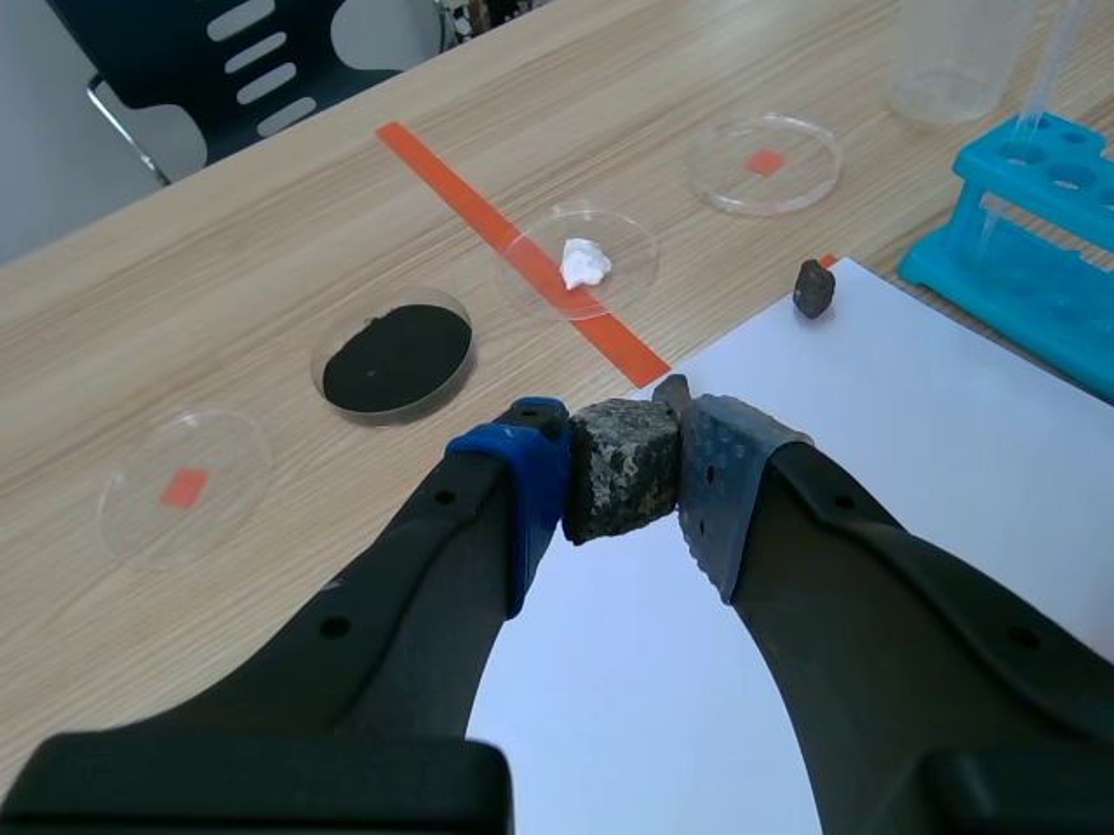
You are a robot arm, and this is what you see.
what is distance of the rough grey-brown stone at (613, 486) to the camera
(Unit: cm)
13.8 cm
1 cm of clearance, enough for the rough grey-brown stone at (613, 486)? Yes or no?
no
